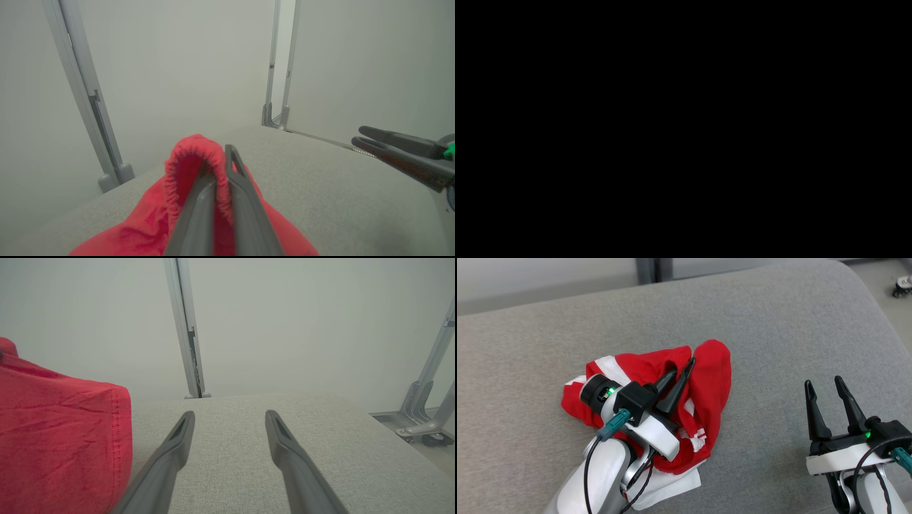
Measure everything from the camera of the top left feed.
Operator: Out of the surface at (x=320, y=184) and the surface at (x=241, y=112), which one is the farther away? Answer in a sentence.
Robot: Ranking the surface at (x=320, y=184) and the surface at (x=241, y=112) by depth, the farther comes out as the surface at (x=241, y=112).
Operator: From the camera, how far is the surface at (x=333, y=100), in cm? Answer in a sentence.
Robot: The surface at (x=333, y=100) has a depth from the camera of 97.3 centimetres.
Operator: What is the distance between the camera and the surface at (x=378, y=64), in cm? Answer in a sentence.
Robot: The camera is separated from the surface at (x=378, y=64) by 79.8 centimetres.
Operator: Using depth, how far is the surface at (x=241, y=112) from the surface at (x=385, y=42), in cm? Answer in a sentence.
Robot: The distance from the surface at (x=241, y=112) to the surface at (x=385, y=42) is 73.5 centimetres.
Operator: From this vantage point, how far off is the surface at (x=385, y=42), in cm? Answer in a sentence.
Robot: The distance between the lens and the surface at (x=385, y=42) is 75.7 centimetres.
